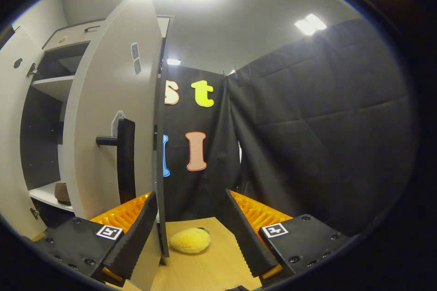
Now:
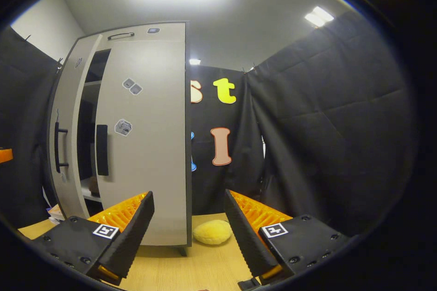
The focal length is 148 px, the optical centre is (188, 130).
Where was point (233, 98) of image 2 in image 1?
[211, 102]
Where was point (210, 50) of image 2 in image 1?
[192, 51]
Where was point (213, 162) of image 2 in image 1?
[188, 167]
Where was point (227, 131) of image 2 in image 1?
[203, 135]
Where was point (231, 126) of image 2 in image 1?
[207, 130]
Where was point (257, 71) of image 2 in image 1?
[238, 75]
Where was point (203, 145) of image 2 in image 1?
[177, 149]
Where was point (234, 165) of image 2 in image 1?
[209, 171]
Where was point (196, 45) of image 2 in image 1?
[179, 45]
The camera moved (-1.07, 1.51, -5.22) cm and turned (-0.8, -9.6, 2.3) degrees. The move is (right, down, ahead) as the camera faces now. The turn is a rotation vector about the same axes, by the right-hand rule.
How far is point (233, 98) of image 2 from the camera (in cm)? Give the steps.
Same point in image 1: (211, 102)
Lens distortion: too large to triangulate
Estimated depth ≈ 130.1 cm
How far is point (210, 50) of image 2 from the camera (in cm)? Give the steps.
Same point in image 1: (192, 51)
Lens distortion: too large to triangulate
Estimated depth ≈ 130.2 cm
